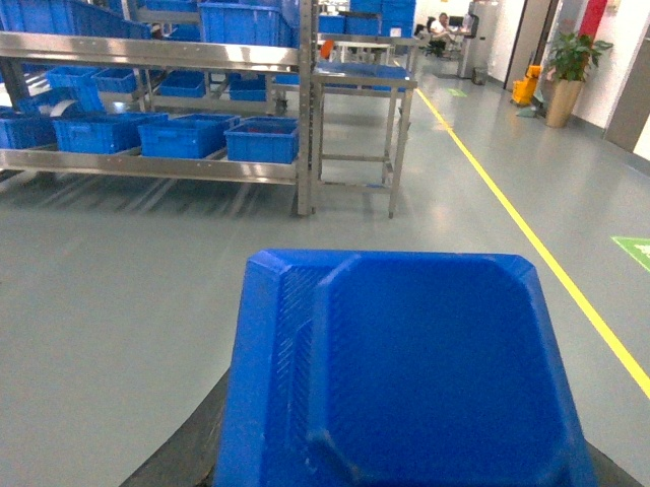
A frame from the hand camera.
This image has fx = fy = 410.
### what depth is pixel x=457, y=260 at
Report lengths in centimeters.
6.6 cm

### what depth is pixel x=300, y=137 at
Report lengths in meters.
2.139 m

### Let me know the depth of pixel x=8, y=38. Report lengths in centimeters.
178.2 cm

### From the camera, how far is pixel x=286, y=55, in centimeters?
180.9 cm

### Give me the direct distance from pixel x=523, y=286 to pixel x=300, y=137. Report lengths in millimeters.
2175 mm

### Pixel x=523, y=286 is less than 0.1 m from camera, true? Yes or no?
yes

